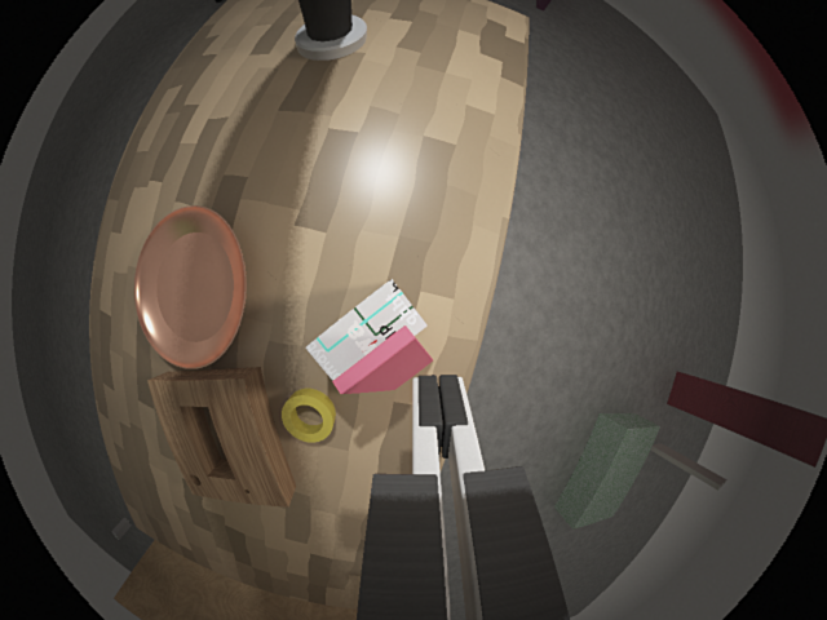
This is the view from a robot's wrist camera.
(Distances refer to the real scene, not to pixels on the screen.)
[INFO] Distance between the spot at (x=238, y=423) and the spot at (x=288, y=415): 5 cm
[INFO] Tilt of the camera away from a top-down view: 9 degrees
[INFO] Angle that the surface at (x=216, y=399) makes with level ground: 0 degrees
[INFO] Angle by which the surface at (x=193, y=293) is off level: 0 degrees
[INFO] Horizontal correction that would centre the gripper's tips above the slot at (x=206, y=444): 24 cm
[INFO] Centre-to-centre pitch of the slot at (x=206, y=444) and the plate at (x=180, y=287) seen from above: 16 cm
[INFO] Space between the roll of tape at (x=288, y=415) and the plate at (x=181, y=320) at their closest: 8 cm
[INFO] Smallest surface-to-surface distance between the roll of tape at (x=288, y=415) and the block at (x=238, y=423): 2 cm
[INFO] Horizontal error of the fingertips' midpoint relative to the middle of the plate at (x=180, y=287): 23 cm
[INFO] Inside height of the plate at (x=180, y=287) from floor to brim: 2 cm
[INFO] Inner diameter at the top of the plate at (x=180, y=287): 16 cm
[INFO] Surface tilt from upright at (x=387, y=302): 90 degrees
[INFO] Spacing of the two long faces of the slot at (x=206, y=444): 4 cm
